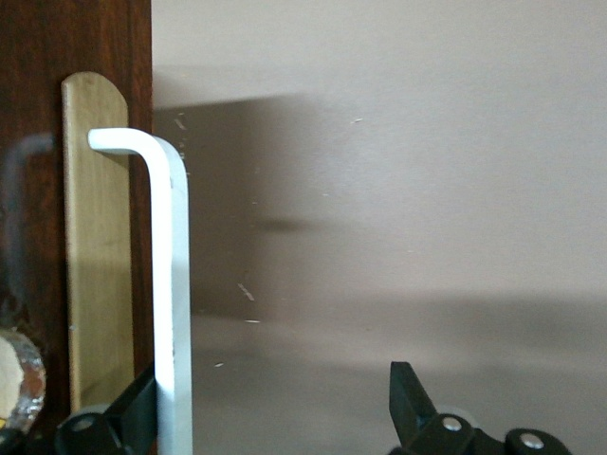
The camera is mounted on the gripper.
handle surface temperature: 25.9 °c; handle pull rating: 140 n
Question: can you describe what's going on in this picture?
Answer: a close-up view shows a dark brown wooden surface on the left with a bent bar mounted on a pale strip, beside a plain greyish wall-like surface with a few scuffs and soft shadows. black gripper parts with round metal fasteners poke in along the bottom edge.

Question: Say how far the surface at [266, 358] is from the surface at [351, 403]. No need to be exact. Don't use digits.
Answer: Seven centimetres.

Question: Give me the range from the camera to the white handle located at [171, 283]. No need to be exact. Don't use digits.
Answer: Twelve centimetres.

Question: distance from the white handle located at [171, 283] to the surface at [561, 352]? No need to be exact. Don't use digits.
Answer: Twenty-four centimetres.

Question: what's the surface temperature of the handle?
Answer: the handle's surface temperature is 25.9 °c.

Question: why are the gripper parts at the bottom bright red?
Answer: they aren't red, they're black.

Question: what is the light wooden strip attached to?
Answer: it's on the dark brown wooden surface.

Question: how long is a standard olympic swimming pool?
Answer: an olympic swimming pool is 50 metres long.

